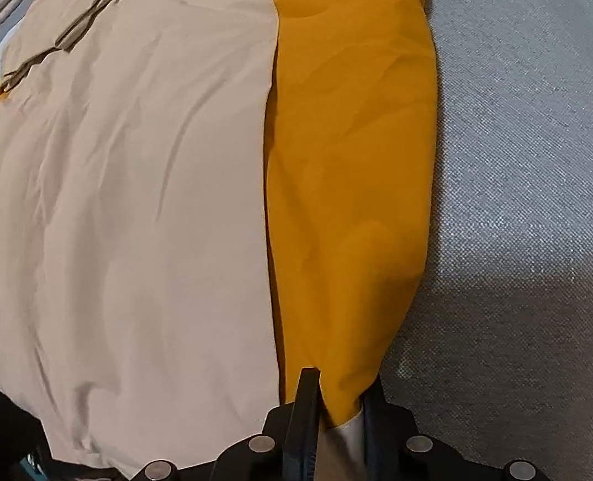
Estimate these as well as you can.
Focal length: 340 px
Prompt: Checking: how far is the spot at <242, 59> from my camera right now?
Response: The z-distance from the camera to the spot at <242, 59> is 154 mm.

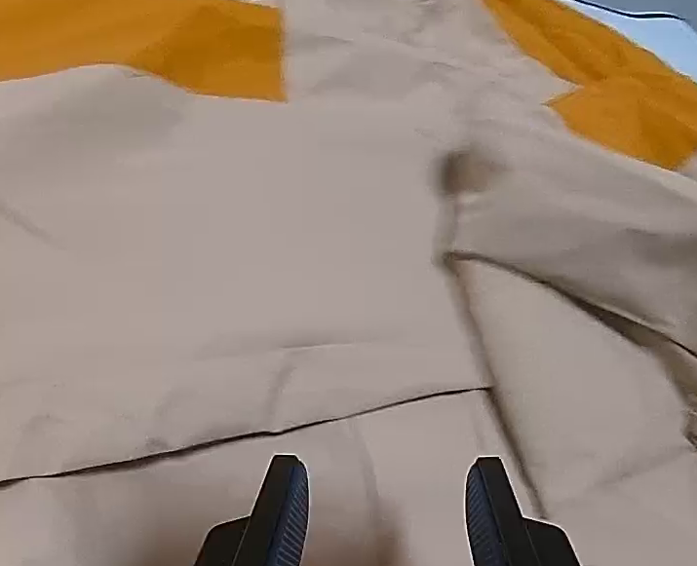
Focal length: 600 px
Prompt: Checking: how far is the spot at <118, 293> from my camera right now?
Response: The z-distance from the camera to the spot at <118, 293> is 216 mm.

